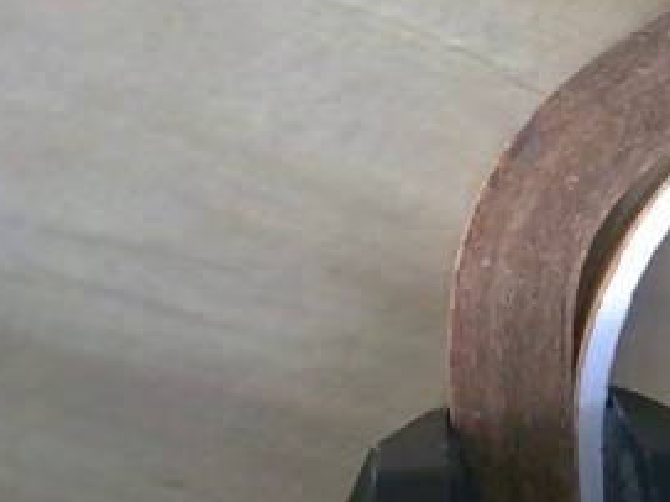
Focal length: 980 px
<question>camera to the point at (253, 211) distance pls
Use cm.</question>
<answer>11.4 cm</answer>
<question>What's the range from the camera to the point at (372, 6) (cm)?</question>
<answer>11.2 cm</answer>
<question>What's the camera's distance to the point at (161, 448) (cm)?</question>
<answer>11.5 cm</answer>
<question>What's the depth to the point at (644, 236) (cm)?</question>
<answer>9.7 cm</answer>
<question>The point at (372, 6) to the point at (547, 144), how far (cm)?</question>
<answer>2.5 cm</answer>
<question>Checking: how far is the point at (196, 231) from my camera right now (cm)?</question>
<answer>11.5 cm</answer>
